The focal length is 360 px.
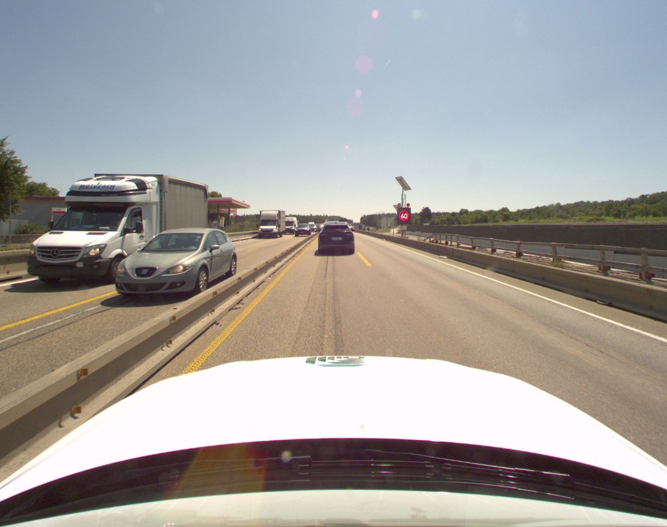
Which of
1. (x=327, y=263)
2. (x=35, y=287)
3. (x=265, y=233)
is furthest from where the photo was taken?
(x=265, y=233)

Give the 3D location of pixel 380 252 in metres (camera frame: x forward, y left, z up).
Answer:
(18.54, -2.43, 0.63)

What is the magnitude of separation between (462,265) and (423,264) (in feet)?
4.98

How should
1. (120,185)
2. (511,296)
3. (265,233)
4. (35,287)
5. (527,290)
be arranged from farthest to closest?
(265,233) > (120,185) > (35,287) > (527,290) > (511,296)

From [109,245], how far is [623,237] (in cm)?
5559

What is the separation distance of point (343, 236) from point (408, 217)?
66.4ft

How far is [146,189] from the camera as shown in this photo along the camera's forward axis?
424 inches

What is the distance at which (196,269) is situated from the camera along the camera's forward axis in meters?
7.96

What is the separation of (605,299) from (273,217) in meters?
35.6

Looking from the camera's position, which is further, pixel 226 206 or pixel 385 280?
pixel 226 206

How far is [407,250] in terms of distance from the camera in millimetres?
19930

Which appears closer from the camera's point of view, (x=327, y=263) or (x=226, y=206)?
(x=327, y=263)

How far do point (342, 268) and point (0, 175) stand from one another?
29616 mm

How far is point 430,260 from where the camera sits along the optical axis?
14770 mm

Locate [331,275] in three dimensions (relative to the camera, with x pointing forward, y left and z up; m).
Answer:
(10.37, 0.04, -0.32)

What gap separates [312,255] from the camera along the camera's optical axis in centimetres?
1687

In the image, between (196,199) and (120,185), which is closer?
(120,185)

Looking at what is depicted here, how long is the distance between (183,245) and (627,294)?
33.5ft

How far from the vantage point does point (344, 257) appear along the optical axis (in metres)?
15.9

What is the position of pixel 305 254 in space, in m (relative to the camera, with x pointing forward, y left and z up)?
(17.49, 1.38, 0.44)

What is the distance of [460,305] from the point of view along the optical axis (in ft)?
21.8

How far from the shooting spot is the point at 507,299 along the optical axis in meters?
7.17

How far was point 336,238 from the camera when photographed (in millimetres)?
16523
